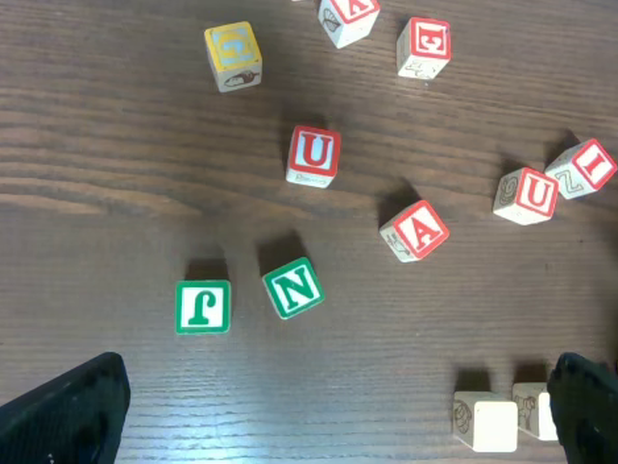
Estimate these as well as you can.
To aim the arm at the red-bordered cube at (424, 44), jog it 0.064 m right and 0.055 m up.
To be in line with the red-lettered cube at (415, 232), the fingertips should slide 0.053 m right.
The sideways correction needed to align the end effector with the green-bordered airplane cube at (293, 285) is 0.025 m left.
